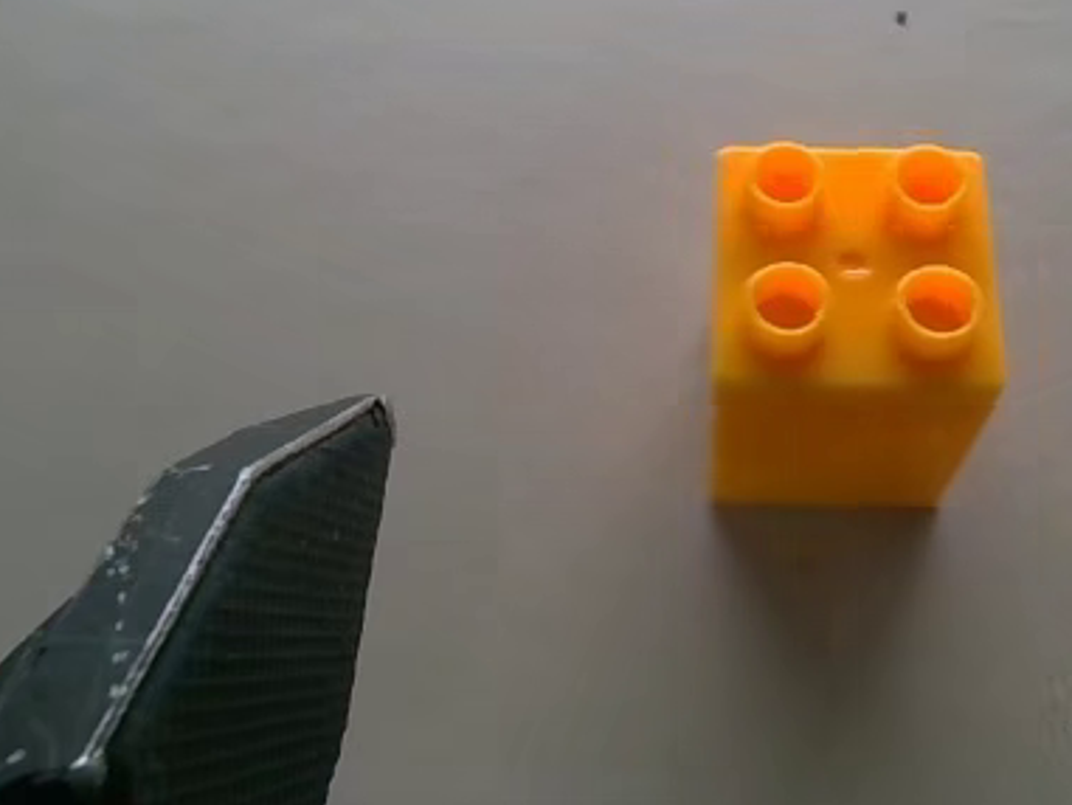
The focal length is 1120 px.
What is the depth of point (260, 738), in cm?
6.9
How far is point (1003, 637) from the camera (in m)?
0.14
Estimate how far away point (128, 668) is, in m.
0.06
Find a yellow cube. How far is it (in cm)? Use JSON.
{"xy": [853, 327], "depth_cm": 12.5}
